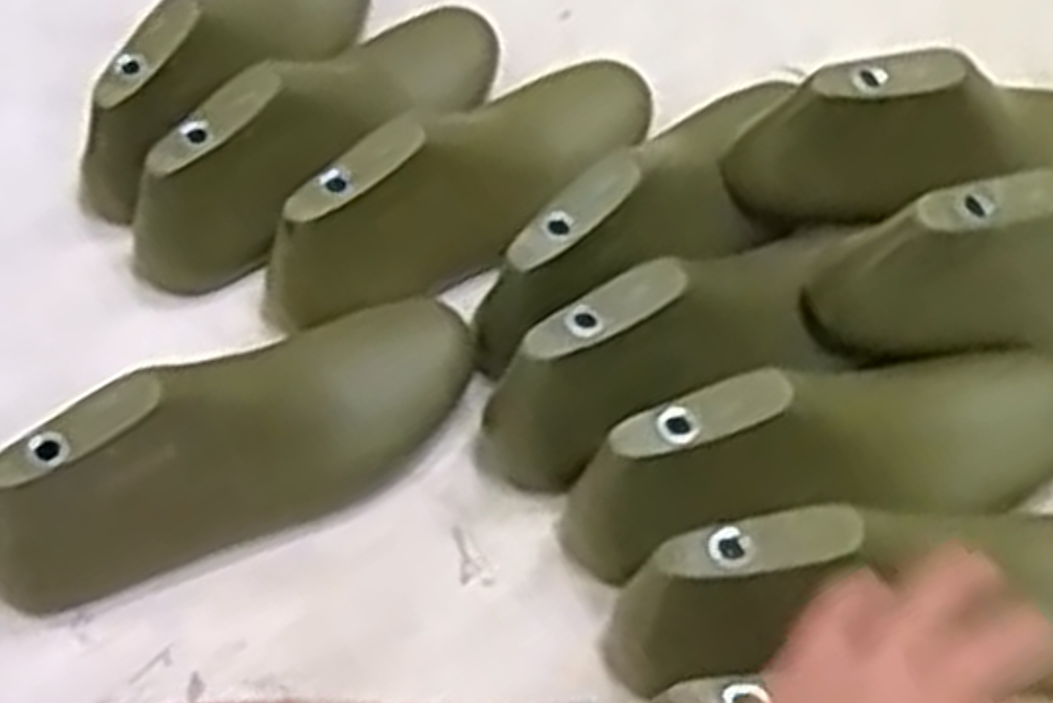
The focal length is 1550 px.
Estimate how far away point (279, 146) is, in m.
0.769
